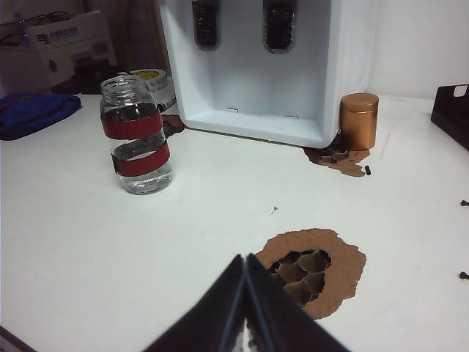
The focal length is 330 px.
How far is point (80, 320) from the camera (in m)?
0.27
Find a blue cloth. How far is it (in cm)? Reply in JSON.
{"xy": [30, 115], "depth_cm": 61.9}
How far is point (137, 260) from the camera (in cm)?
31.3
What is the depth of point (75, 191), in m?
0.42
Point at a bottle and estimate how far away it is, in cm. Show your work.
Location: (130, 117)
Opposite edges: (119, 76), (151, 192)
Size in the image = √((151 - 119)² + (192 - 76)²) = 120 px
Actual size ≈ 13.5 cm
Distance from the camera = focal length · actual size / size in the image = 330 · 13.5 / 120 = 37.1 cm
